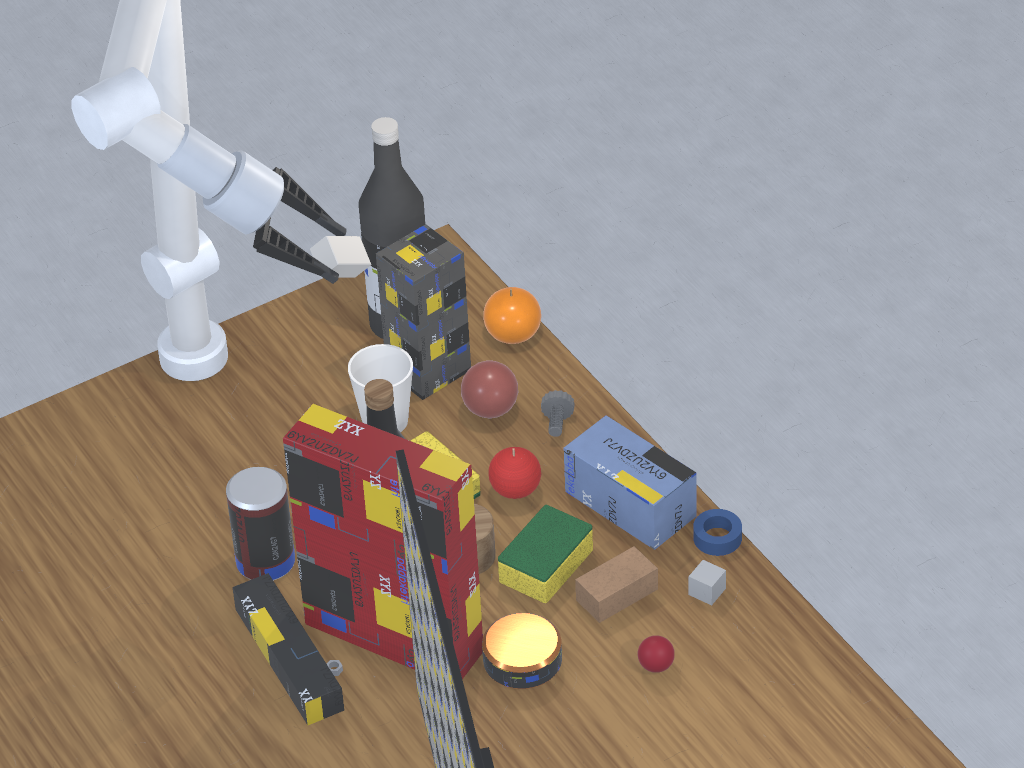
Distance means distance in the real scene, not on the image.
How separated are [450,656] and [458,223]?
2429 mm

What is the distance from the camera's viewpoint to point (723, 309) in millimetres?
5175

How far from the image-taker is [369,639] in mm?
3549

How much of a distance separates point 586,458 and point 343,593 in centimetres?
33.1

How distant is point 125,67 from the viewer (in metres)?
3.35

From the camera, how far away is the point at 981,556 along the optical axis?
15.652ft

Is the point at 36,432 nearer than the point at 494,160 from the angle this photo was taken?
Yes

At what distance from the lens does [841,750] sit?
3438 mm

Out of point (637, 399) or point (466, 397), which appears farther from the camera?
point (637, 399)

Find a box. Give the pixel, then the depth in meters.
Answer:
(288, 649), 3.519 meters

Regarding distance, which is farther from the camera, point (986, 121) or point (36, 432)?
point (986, 121)

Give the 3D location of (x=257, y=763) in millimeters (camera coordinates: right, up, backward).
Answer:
(-267, -399, -3456)

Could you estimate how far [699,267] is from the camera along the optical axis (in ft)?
17.22

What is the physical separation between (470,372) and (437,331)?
61 millimetres

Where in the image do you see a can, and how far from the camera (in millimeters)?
(260, 523), 3575 millimeters

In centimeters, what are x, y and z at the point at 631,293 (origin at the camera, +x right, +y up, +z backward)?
(18.9, 14.3, -521.0)

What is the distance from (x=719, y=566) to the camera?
363.5cm

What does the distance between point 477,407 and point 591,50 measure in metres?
1.98

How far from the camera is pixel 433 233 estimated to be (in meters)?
3.77
